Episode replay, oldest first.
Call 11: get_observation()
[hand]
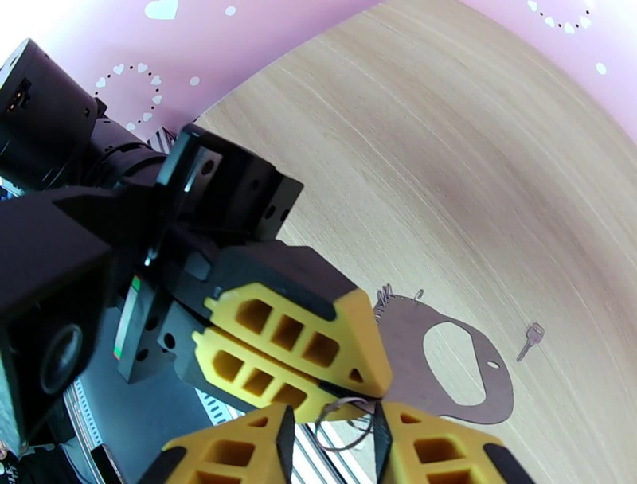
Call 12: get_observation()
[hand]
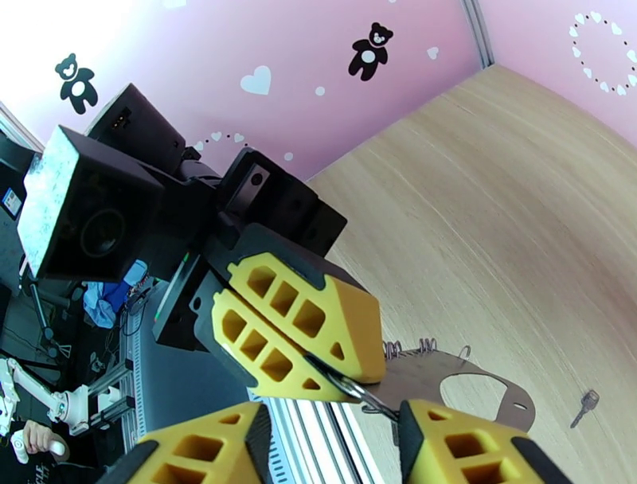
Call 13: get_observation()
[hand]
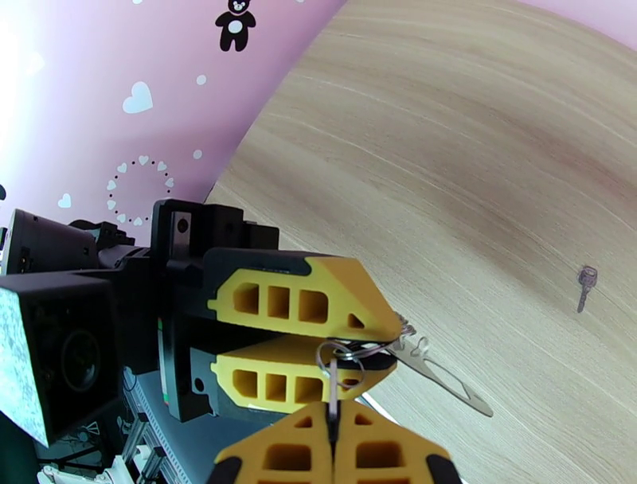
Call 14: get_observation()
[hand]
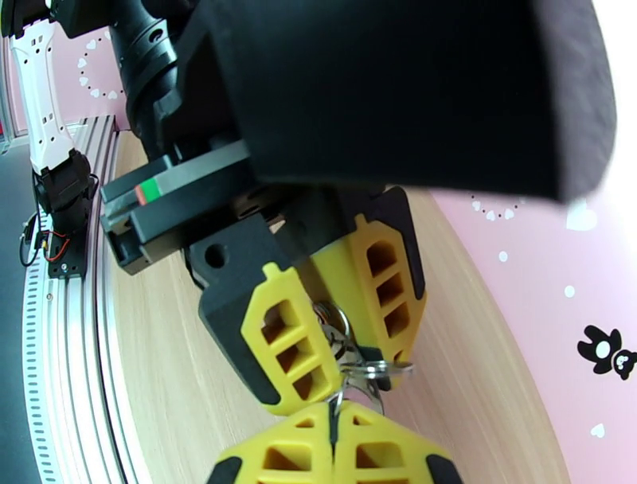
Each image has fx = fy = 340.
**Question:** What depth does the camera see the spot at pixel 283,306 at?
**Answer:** Approximately 8.9 cm

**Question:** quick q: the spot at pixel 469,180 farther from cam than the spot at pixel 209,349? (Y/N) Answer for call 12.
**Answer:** Y

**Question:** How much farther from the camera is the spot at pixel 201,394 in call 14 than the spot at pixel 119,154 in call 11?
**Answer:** 24.0 cm

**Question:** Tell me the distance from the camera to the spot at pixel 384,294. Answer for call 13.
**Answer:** Approximately 43.5 cm

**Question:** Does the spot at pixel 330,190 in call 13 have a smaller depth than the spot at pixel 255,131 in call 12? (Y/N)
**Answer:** Y

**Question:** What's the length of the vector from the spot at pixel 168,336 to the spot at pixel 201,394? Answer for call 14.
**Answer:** Approximately 8.8 cm

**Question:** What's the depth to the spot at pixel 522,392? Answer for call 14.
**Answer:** Approximately 53.9 cm

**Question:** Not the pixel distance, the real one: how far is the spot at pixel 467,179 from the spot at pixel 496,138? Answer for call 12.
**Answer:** Approximately 12.5 cm

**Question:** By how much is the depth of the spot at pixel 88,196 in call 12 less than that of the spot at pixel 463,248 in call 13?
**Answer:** 31.6 cm

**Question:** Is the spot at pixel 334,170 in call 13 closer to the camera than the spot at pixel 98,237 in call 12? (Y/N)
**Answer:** N

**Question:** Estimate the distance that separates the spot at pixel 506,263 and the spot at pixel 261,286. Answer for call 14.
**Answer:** Approximately 68.0 cm

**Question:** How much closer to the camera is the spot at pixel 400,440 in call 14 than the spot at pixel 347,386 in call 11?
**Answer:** 3.0 cm

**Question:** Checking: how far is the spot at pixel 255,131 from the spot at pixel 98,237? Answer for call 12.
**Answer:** Approximately 68.9 cm

